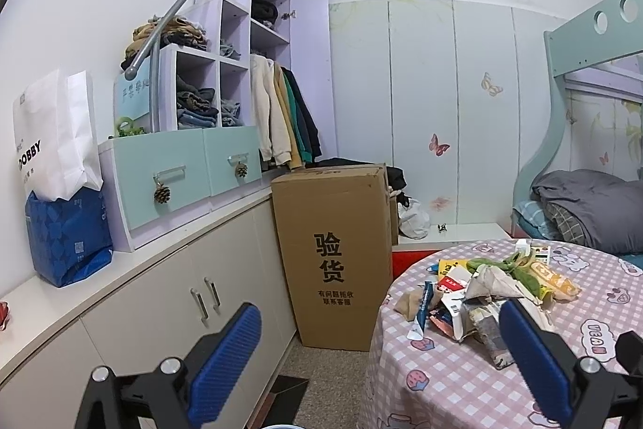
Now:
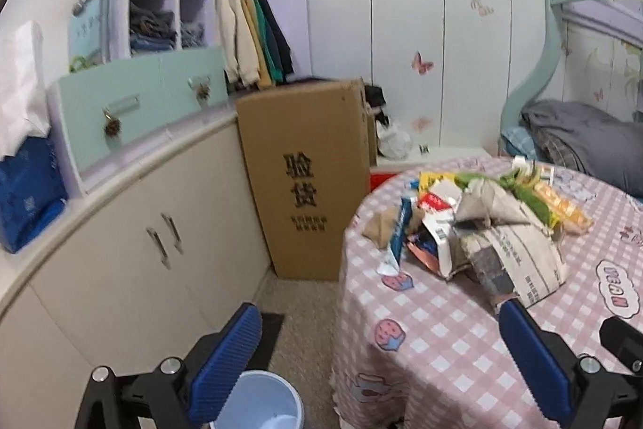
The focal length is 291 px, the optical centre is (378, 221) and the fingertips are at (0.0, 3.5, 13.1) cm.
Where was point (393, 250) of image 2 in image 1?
[419, 321]
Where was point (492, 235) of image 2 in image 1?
[493, 308]
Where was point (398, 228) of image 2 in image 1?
[423, 305]
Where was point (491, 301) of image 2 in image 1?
[491, 355]
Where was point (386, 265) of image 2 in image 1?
[414, 332]
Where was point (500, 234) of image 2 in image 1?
[499, 307]
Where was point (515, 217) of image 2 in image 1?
[511, 293]
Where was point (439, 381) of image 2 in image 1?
[453, 410]
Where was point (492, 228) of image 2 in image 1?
[493, 302]
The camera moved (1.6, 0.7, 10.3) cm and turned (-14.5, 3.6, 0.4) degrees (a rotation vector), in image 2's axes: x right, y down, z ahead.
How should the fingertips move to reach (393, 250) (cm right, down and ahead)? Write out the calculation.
Match in image 1: (419, 321)
Lens distortion: small
With the camera's turn undone = (419, 321) rotated by (14.5, -3.6, -0.4) degrees = (399, 243)
Shift in y = 243 - 250 = -7 px, too small to triangulate
Depth by eye ~ 30.2 cm
Right of the camera = (x - centre x) * depth / focal length = (393 - 378) * 30.2 / 291 = 1.6 cm
Down from the camera = (y - centre y) * depth / focal length = (250 - 221) * 30.2 / 291 = 3.0 cm
Offset = (right, down, depth) - fingertips = (1.6, 3.0, 30.2) - (0.0, 3.5, 13.1) = (1.6, -0.5, 17.1) cm
Between the fingers? no
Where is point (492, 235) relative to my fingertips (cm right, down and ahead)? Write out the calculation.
Match in image 1: (493, 308)
Lens distortion: too large to triangulate
Depth by eye ~ 26.0 cm
Right of the camera ~ 10.8 cm
Down from the camera ~ 1.3 cm
Offset = (right, down, depth) - fingertips = (10.8, 1.3, 26.0) - (0.0, 3.5, 13.1) = (10.8, -2.2, 12.9) cm
Between the fingers? no
